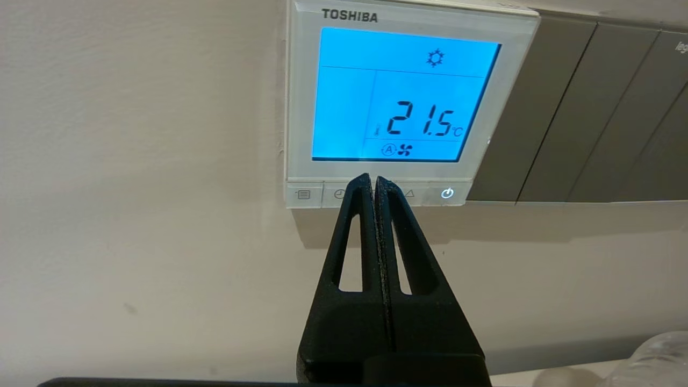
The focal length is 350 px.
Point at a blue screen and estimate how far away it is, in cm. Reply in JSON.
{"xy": [403, 97], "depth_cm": 13.1}
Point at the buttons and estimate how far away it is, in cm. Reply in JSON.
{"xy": [303, 194], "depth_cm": 14.9}
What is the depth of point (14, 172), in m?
0.144
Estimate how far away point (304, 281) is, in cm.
21.1
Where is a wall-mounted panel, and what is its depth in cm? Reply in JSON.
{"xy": [400, 19], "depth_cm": 11.3}
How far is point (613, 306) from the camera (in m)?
0.288
